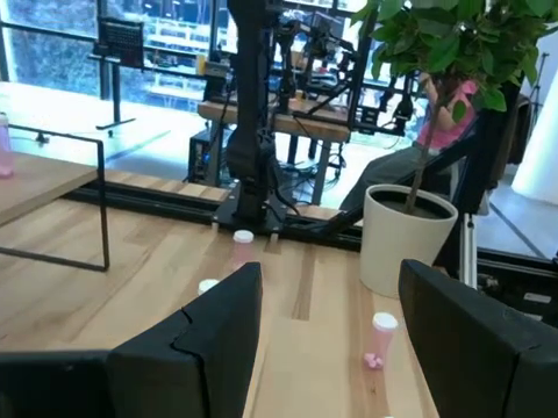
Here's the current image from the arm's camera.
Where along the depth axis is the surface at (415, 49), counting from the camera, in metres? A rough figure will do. Approximately 0.41 metres.
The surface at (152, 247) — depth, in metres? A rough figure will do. Depth: 0.59 metres.
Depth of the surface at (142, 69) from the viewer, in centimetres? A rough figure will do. The depth is 393 centimetres.
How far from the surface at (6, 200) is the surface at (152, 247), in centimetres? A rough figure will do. My estimate is 25 centimetres.
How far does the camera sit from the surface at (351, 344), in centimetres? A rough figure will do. Around 45 centimetres.
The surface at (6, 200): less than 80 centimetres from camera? Yes
